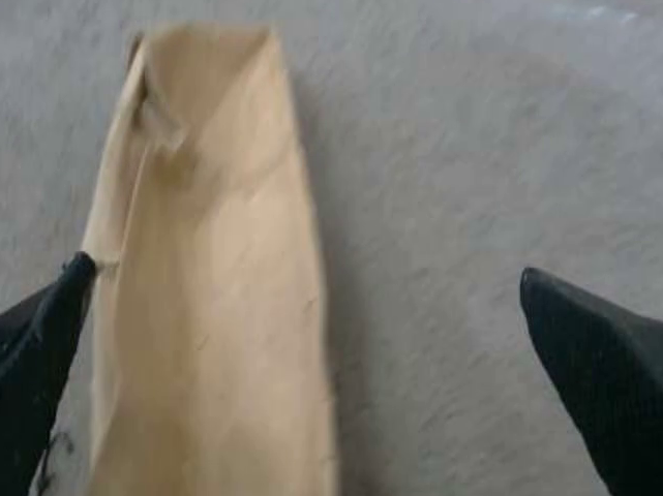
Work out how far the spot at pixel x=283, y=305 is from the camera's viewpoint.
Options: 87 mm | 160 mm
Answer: 160 mm
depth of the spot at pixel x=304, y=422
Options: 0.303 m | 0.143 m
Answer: 0.143 m
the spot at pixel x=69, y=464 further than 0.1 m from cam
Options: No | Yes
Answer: Yes
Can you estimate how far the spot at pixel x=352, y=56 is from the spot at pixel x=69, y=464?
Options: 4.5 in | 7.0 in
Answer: 7.0 in
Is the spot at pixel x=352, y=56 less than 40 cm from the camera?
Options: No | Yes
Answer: Yes
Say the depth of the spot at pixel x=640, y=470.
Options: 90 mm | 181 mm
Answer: 90 mm
